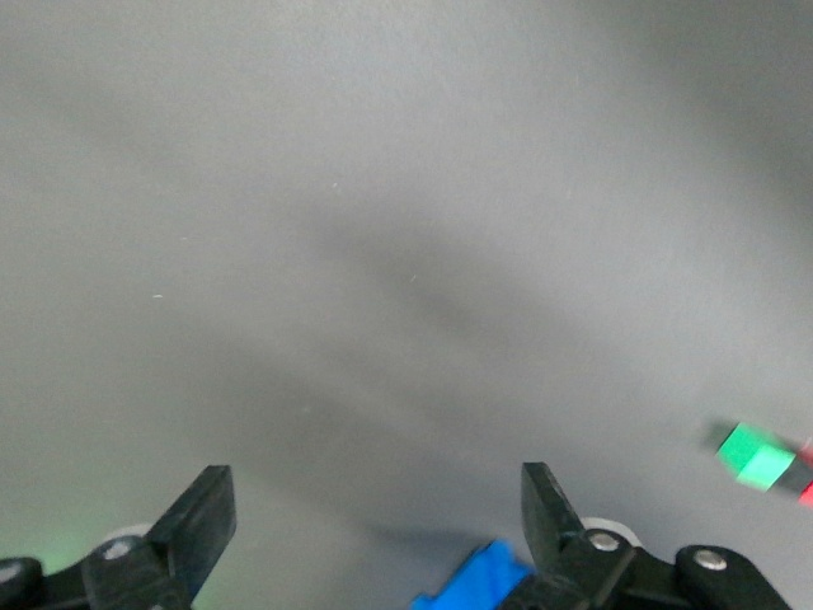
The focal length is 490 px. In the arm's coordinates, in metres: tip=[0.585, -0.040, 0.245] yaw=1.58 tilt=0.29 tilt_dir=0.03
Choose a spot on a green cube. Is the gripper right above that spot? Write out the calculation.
Green cube: pixel (757, 458)
Going straight down, the gripper lands at: (394, 270)
Offset right in the picture ≈ 0.326 m
Offset up in the picture ≈ -0.180 m
Picture right, in the arm's axes = (cos(yaw), sin(yaw)) = (cos(1.58), sin(1.58)) = (-0.009, 1.000)
Picture up, in the arm's axes = (-sin(yaw), cos(yaw)) = (-1.000, -0.009)
Move = offset right × picture right + offset up × picture up = 0.326 × (-0.009, 1.000) + (-0.180) × (-1.000, -0.009) = (0.177, 0.328) m
Target = tip + move = (0.585, -0.040) + (0.177, 0.328) = (0.762, 0.288) m
Length of the move = √(0.177² + 0.328²) = 0.373 m
Lined up (within 0.02 m)? 0.373 ≥ 0.02, so no
